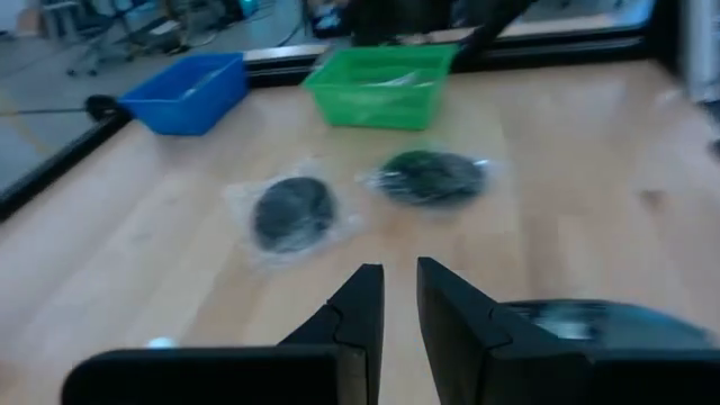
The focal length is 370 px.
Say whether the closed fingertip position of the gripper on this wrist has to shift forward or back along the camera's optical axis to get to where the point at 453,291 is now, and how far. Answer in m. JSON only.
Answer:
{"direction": "back", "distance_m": 0.028}

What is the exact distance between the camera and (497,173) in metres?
0.34

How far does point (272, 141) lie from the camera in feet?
1.46

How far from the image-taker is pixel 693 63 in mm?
380

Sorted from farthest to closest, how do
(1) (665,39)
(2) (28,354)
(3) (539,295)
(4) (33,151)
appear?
(4) (33,151) > (1) (665,39) > (2) (28,354) > (3) (539,295)

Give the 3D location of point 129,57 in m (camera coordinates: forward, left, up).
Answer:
(3.957, 2.557, 1.634)

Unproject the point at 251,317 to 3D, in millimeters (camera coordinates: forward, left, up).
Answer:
(261, 80, -80)

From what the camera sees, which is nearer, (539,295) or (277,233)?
(539,295)

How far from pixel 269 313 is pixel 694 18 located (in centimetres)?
51.1

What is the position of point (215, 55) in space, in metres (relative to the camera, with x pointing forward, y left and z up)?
(0.545, 0.222, 0.228)

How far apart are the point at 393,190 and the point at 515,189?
108 mm

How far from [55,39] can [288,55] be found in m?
4.92

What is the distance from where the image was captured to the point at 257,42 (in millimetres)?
3516

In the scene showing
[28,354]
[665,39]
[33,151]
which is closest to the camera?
[28,354]

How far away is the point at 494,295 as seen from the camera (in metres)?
0.25

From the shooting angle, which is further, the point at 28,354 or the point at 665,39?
the point at 665,39

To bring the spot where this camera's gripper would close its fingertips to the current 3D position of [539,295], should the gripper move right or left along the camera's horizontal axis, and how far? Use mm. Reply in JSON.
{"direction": "right", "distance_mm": 107}

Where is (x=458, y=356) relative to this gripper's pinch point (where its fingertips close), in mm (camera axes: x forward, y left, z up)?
(-38, -9, -10)

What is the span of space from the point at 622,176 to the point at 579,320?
18.6 centimetres

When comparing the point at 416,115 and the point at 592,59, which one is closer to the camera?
the point at 416,115

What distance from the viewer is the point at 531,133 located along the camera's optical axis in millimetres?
376

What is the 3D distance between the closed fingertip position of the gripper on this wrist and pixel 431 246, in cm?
18.1

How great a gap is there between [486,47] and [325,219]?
0.33 meters

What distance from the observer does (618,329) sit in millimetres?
175

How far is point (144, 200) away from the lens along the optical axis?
392 mm

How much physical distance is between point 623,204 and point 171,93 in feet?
1.88

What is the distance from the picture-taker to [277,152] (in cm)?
42.3
